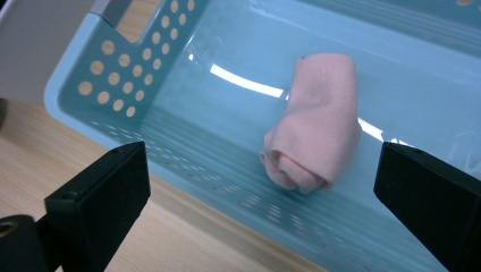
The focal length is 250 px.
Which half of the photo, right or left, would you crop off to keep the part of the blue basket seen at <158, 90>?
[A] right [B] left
[A] right
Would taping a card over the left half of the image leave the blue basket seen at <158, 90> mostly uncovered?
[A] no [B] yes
[A] no
